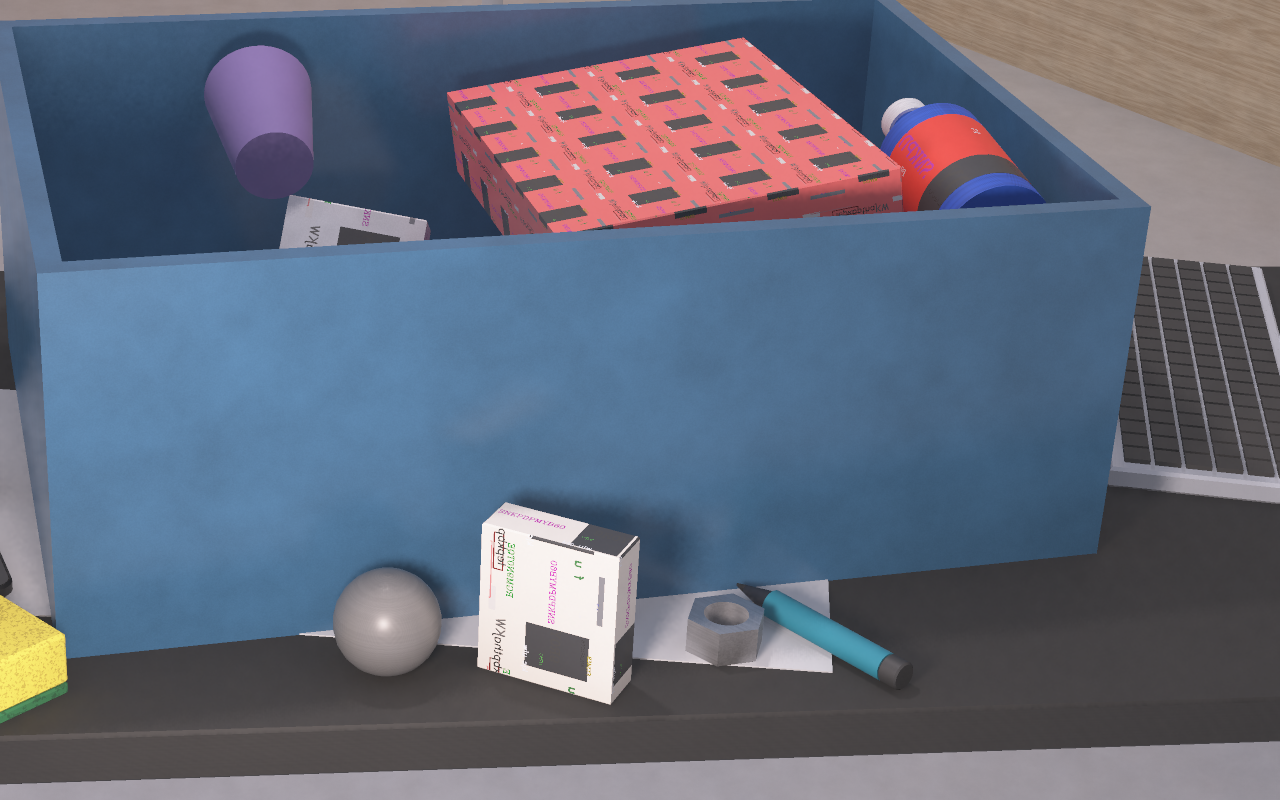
[INFO] farther from lens, the cup at (263, 119) or the box at (557, 602): cup
[INFO] farther from lens, the spot at (1134, 384) or the nut at (724, 629): spot at (1134, 384)
[INFO] farther from lens, the spot at (1170, 242) or the spot at (493, 448): spot at (1170, 242)
[INFO] range the cup at (263, 119) to the nut at (724, 629) (meters): 0.43
